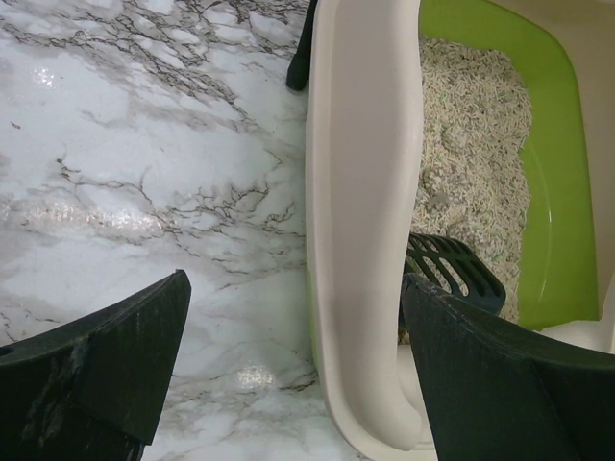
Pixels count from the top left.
Hey, which is nearer the camera, point [76, 381] or point [59, 218]?
Point [76, 381].
Hey, which is nearer the camera, point [408, 315] or point [266, 252]?
Point [408, 315].
Hey, which is nearer the camera, point [519, 199] or the scoop near [452, 274]?
The scoop near [452, 274].
